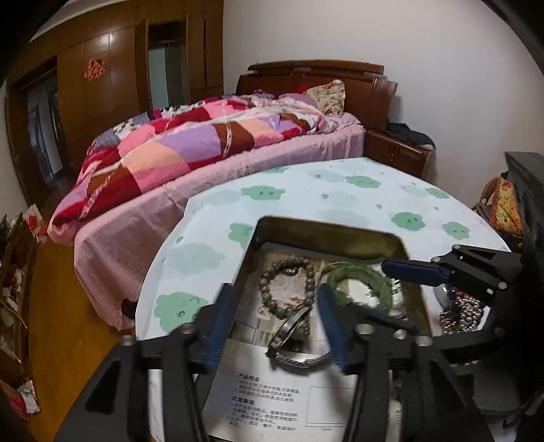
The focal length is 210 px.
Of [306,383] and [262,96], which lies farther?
[262,96]

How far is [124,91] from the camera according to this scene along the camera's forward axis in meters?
1.743

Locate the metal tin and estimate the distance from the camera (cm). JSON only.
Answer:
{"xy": [326, 235], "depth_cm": 20.5}

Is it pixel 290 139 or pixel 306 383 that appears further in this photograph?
pixel 290 139

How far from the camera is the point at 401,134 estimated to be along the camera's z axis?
126.9cm

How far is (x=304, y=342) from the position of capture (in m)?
0.147

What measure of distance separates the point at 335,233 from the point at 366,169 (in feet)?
0.863

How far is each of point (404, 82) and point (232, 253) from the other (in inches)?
77.99

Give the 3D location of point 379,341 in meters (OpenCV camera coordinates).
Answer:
(0.042, 0.042, 0.068)

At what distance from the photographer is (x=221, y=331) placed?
0.280 ft

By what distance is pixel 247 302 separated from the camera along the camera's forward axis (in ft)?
0.567

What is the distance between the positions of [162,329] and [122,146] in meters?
0.989

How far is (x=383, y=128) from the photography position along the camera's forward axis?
1.361 meters

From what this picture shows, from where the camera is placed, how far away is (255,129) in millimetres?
935

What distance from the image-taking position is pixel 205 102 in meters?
1.734

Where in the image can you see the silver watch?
(292, 335)

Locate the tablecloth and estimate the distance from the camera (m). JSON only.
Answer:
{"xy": [340, 194], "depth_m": 0.320}

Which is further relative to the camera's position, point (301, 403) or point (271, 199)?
point (271, 199)

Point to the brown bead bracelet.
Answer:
(287, 287)

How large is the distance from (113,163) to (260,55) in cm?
249.7

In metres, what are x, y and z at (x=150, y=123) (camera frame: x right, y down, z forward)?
(-0.624, -0.560, 0.813)
